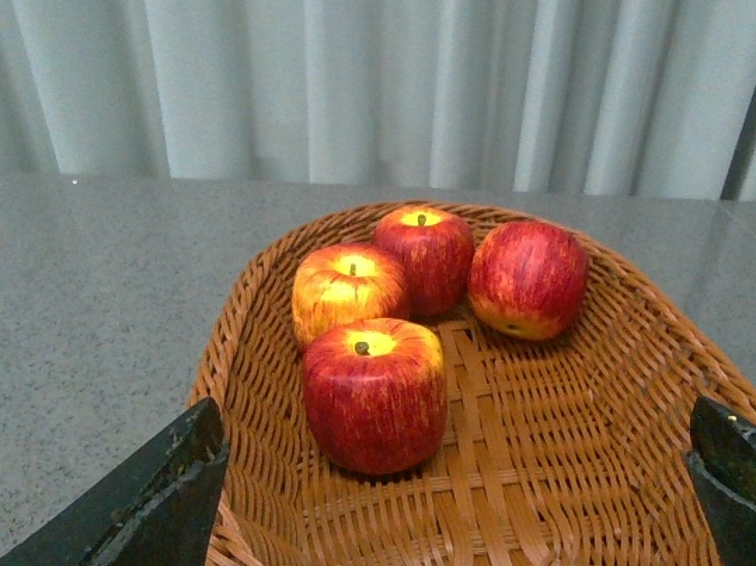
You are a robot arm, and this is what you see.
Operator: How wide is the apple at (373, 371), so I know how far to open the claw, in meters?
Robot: 0.063 m wide.
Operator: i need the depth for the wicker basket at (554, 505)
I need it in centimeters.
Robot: Approximately 25.2 cm.
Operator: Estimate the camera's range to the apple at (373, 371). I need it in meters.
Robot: 0.236 m or so.
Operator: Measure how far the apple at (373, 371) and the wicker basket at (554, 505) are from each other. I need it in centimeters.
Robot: Close to 10.4 cm.
